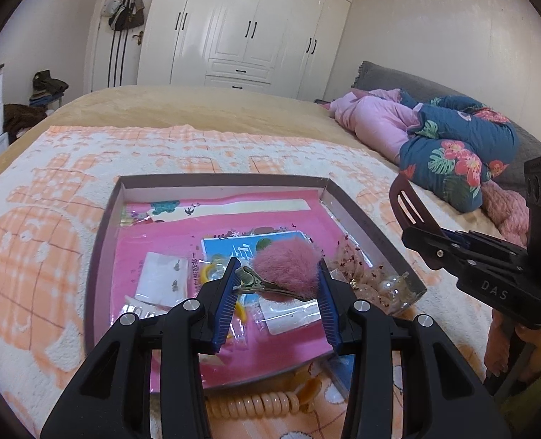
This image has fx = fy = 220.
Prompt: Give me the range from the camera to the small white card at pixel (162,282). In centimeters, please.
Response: 15.0 cm

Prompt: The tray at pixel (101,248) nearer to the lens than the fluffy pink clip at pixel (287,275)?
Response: no

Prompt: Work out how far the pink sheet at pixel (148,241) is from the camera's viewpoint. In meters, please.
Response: 0.200 m

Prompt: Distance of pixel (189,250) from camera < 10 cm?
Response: no

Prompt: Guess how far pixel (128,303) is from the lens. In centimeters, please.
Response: 11.1 cm

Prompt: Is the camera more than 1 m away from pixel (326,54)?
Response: yes

